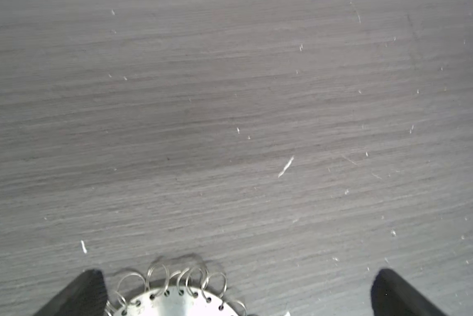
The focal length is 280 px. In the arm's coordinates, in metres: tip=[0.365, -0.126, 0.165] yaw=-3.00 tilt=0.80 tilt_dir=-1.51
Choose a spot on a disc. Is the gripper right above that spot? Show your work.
Disc: pixel (167, 310)
Where the gripper would land: (216, 252)
Gap right in the image: about -0.039 m
Gap up in the image: about -0.041 m
Image right, in the arm's axes = (cos(yaw), sin(yaw)) = (cos(-3.00), sin(-3.00)) = (-0.990, -0.141)
Image up, in the arm's axes = (-sin(yaw), cos(yaw)) = (0.141, -0.990)
Move = gap right * image right + gap up * image up = -0.039 * (-0.990, -0.141) + (-0.041) * (0.141, -0.990) = (0.033, 0.046) m
Goal = tip + move = (0.365, -0.126) + (0.033, 0.046) = (0.398, -0.080) m
Distance to move = sqrt(0.033^2 + 0.046^2) = 0.057 m
Lined up (within 0.02 m)? 0.057 >= 0.02, so no
